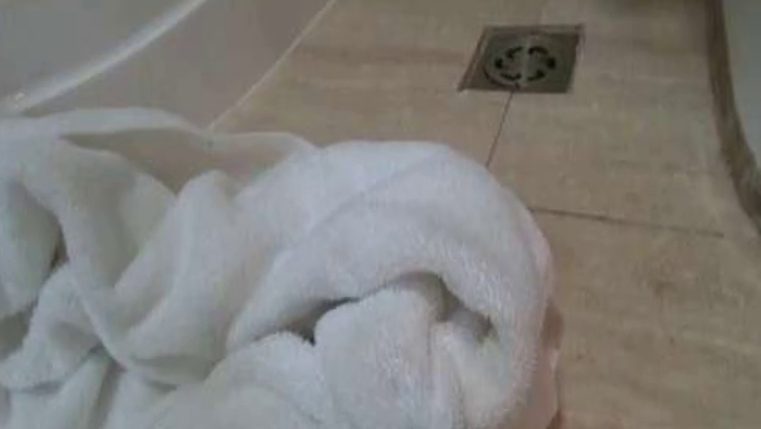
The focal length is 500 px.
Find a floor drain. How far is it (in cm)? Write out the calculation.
Position in the image: (516, 58)
Edge pixels: (473, 56), (574, 60)
Apparent size = √((574 − 473)² + (60 − 56)²) = 101 px
Actual size ≈ 10.0 cm
Depth = focal length × actual size / apparent size = 500 × 10.0 / 101 = 49.5 cm
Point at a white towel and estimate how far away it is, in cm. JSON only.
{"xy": [199, 319], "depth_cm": 28.6}
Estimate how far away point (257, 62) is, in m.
0.56
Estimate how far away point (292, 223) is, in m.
0.29
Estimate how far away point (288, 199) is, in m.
0.29
